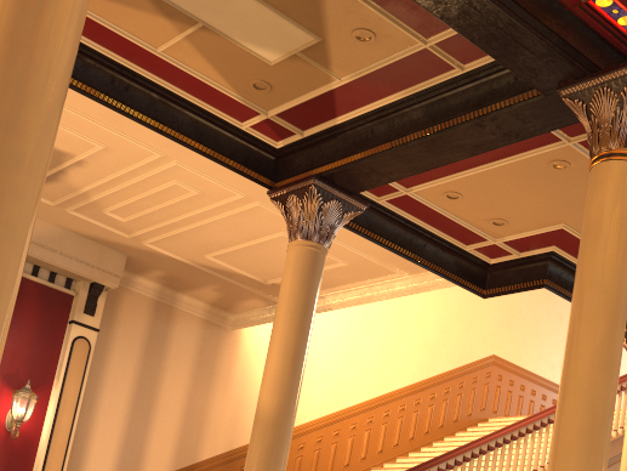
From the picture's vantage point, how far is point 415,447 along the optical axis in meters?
17.0

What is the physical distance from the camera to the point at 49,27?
4.39 metres

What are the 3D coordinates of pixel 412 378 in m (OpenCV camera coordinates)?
(1.66, 2.32, 17.20)

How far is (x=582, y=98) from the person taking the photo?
7280mm

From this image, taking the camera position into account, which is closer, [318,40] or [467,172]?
[318,40]

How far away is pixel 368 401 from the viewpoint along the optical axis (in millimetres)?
16477

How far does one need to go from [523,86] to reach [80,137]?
15.0 ft

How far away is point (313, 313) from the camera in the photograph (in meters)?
9.26

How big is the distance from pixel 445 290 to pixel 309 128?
9291 millimetres

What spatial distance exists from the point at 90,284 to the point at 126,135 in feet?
11.8

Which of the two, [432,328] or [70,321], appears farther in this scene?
[432,328]

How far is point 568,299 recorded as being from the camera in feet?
36.3

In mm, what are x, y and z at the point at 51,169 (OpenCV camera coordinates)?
(-2756, -671, 11290)

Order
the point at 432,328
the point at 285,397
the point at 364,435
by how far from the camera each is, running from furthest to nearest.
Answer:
the point at 432,328 → the point at 364,435 → the point at 285,397

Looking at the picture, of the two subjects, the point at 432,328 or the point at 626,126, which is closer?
the point at 626,126

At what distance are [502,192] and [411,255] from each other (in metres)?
1.39

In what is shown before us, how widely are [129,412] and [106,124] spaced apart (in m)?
4.91

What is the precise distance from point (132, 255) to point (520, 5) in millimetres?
7612

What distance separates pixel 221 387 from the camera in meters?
14.7

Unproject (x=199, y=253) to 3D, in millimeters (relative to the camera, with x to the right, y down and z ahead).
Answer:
(-1380, 222, 12894)

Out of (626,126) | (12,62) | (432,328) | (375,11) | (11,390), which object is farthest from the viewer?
(432,328)

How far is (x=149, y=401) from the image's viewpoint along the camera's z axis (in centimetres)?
1393

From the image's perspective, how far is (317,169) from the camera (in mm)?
9367
